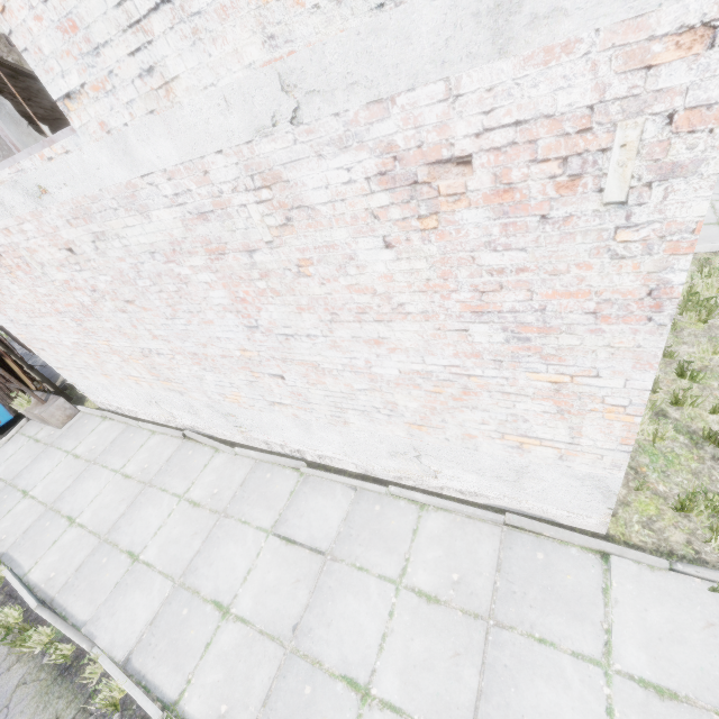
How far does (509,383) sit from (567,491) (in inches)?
63.7

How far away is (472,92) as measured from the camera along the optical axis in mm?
1694

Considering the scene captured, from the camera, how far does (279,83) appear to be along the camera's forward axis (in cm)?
200

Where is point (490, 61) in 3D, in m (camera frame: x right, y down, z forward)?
(0.58, -1.32, 1.59)

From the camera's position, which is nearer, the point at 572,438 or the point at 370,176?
the point at 370,176

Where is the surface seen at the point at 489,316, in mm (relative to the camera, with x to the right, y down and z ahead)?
(914, -305, 2533)

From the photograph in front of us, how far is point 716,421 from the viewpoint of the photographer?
14.5 feet

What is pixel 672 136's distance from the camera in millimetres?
1530

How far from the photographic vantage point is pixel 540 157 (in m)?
1.77

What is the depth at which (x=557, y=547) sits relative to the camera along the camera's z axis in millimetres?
3963

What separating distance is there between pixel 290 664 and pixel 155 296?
4.37 meters

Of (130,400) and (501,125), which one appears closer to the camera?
(501,125)

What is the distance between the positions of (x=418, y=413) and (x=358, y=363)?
32.9 inches

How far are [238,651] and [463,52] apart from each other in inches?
225

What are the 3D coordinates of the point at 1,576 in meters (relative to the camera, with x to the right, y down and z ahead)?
(-5.96, 3.62, 5.99)

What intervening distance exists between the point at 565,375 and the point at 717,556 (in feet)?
9.25

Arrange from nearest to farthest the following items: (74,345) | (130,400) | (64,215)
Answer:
(64,215) → (74,345) → (130,400)

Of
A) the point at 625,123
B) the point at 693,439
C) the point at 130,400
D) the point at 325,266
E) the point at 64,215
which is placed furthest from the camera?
the point at 130,400

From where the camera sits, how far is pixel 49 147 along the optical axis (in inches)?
122

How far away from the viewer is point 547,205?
6.23 feet

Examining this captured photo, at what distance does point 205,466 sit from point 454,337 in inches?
217

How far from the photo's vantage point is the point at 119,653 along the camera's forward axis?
451 centimetres

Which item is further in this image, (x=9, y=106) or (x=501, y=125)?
(x=9, y=106)
